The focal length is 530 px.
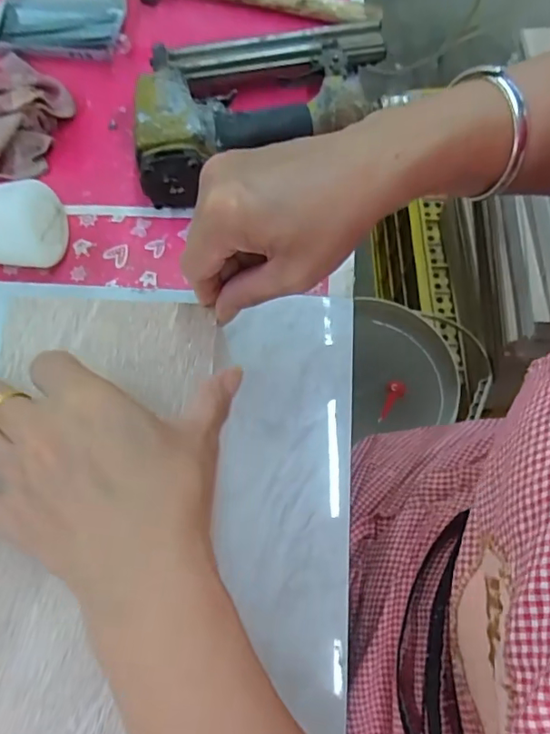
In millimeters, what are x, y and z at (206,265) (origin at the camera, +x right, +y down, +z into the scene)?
(-36, -52, 283)

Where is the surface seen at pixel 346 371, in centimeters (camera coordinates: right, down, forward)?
(5.4, 0.5, 40.5)

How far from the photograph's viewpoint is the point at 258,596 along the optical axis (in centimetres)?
33.2

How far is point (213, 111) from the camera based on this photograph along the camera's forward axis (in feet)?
1.506

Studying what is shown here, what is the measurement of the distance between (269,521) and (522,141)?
0.269 meters

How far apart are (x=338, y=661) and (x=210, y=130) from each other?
0.411m

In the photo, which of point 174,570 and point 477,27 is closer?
point 174,570

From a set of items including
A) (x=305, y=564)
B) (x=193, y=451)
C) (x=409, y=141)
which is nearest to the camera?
(x=193, y=451)

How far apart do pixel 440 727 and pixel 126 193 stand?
467mm

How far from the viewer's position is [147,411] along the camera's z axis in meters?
0.238

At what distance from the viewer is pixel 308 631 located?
32.9 centimetres

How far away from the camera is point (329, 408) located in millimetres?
392

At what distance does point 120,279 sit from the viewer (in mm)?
450

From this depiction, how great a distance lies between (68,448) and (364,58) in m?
0.460

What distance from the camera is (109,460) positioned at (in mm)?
213

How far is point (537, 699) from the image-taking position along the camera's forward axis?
0.508 feet

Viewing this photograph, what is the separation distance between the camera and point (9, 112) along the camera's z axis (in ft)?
1.584

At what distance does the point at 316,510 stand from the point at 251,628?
8.8cm

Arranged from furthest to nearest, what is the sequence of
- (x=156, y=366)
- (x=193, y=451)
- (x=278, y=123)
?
(x=278, y=123)
(x=156, y=366)
(x=193, y=451)

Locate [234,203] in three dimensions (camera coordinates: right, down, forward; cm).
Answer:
(-1.9, -7.6, 25.7)

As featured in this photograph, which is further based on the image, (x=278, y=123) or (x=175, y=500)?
(x=278, y=123)

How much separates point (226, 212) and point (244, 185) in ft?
0.050

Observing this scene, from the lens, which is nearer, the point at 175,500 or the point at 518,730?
the point at 518,730
